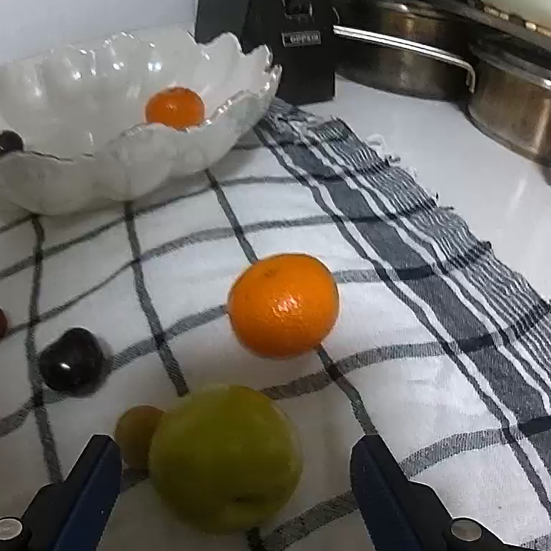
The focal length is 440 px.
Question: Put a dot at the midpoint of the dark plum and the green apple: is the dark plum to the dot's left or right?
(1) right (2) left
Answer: (2) left

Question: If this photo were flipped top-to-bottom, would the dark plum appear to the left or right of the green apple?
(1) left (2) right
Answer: (1) left

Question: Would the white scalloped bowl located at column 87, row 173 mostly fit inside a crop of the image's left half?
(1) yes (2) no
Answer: (1) yes

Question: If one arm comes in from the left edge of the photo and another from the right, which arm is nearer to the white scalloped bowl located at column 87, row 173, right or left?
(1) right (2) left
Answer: (2) left

